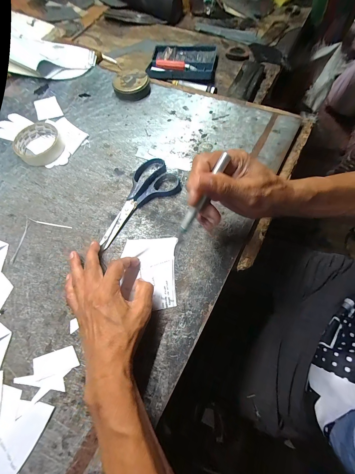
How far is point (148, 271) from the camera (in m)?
0.300
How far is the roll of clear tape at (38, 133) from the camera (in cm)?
39.7
